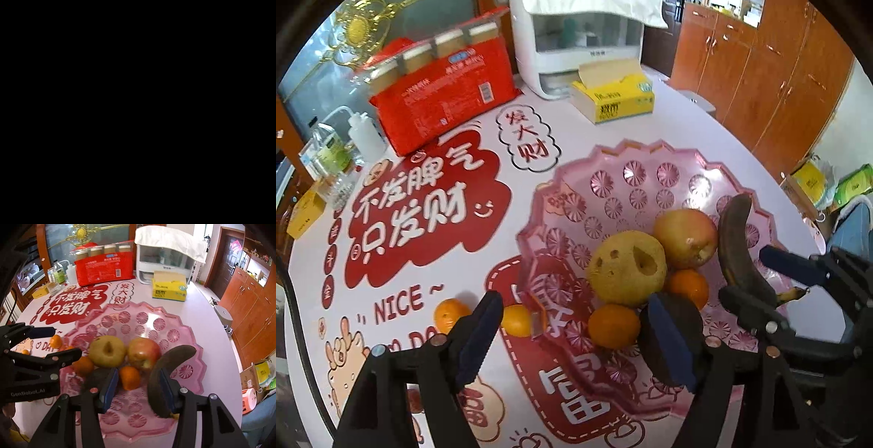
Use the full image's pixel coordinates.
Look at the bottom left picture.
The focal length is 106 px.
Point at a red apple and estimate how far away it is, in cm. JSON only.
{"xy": [144, 352], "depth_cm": 17.4}
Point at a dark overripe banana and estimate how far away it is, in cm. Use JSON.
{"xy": [154, 385], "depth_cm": 14.4}
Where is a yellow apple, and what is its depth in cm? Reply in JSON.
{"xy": [108, 351], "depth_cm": 18.0}
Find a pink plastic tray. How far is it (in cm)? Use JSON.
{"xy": [138, 320], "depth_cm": 25.0}
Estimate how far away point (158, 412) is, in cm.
12.3
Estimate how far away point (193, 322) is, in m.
0.31
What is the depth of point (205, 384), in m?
0.20
